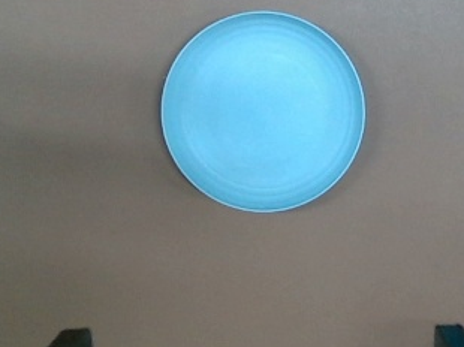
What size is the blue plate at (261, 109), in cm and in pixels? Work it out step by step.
Real span ≈ 20.3 cm
Edge pixels: (160, 111), (365, 111)
Apparent span = 365 - 160 = 205 px
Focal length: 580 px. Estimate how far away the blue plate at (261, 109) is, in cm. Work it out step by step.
Distance = focal length · real span / apparent span = 580 · 20.3 / 205 = 57.4 cm
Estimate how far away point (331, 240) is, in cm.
61.7
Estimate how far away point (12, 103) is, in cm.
58.2
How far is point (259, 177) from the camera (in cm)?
59.5
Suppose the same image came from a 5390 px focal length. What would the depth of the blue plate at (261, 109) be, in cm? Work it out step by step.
Distance = focal length · real span / apparent span = 5390 · 20.3 / 205 = 533.7 cm
